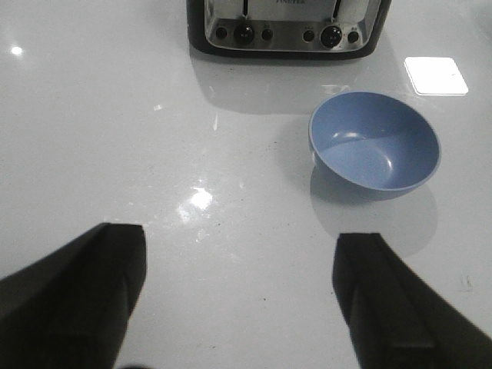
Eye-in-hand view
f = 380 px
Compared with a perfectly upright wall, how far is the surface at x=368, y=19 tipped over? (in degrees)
approx. 2°

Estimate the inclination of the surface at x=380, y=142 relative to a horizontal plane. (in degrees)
approx. 37°

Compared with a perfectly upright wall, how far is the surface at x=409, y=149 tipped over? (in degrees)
approx. 28°

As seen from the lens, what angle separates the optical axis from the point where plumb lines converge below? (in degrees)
approx. 33°

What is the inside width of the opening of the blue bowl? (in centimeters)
approx. 13 centimeters

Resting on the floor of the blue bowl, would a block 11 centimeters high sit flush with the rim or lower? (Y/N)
N

